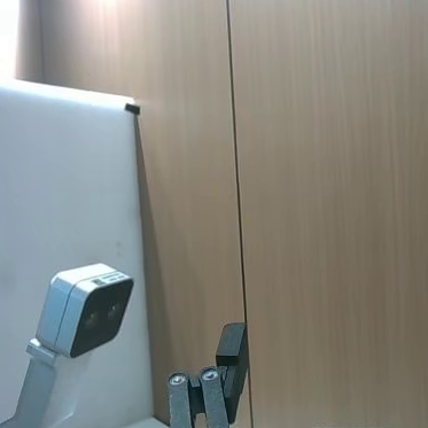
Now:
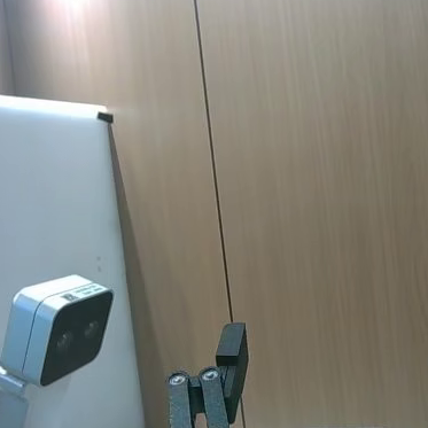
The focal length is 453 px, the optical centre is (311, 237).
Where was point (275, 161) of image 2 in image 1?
[297, 159]
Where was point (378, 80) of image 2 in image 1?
[401, 88]
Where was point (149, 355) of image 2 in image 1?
[162, 340]
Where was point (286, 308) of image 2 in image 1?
[299, 301]
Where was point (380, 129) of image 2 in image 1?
[400, 134]
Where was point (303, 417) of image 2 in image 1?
[310, 407]
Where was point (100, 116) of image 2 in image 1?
[127, 107]
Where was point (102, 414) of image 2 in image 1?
[114, 395]
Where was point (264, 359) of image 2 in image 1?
[275, 350]
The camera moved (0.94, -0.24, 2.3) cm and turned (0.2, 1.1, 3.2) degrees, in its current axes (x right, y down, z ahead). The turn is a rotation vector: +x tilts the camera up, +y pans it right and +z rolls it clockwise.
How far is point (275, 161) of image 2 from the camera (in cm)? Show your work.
Same point in image 1: (297, 159)
Lens distortion: small
Corrected for the turn = (297, 159) rotated by (-0.2, -1.1, -3.2) degrees = (284, 162)
Parallax in x = 284 - 275 = 9 px, too small to triangulate
Depth ~ 57.8 cm
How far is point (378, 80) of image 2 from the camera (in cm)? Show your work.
Same point in image 1: (401, 88)
Lens distortion: small
Corrected for the turn = (401, 88) rotated by (-0.2, -1.1, -3.2) degrees = (384, 86)
Parallax in x = 384 - 378 = 6 px, too small to triangulate
Depth ~ 46.1 cm
